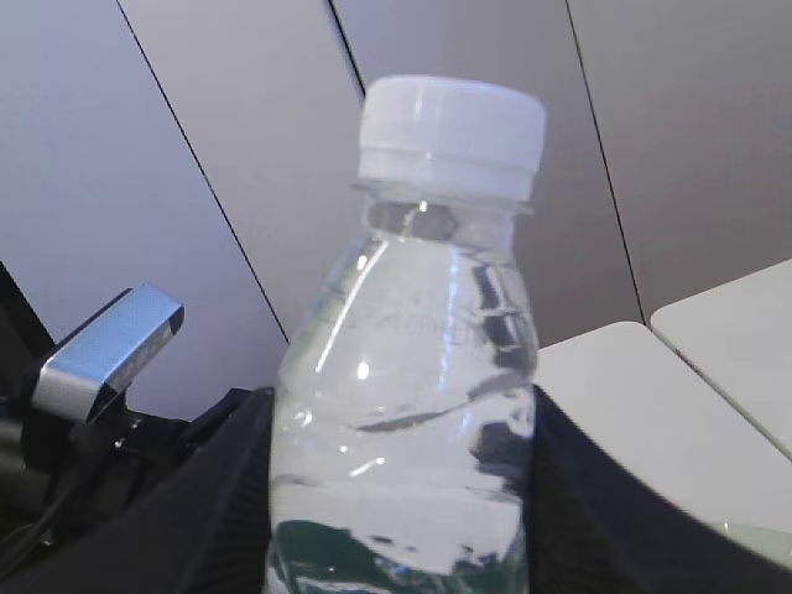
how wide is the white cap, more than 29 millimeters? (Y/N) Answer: N
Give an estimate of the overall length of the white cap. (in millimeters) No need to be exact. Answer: About 31 millimeters
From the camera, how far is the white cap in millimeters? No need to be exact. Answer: About 98 millimeters
